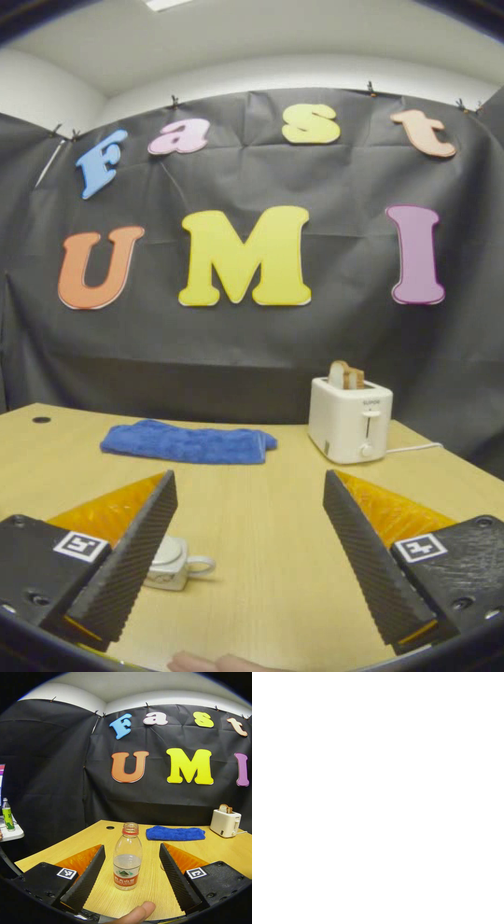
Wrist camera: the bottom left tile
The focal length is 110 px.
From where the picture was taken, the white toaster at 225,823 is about 0.424 meters away.
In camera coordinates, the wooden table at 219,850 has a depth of 0.307 meters.
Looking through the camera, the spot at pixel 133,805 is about 0.776 meters away.
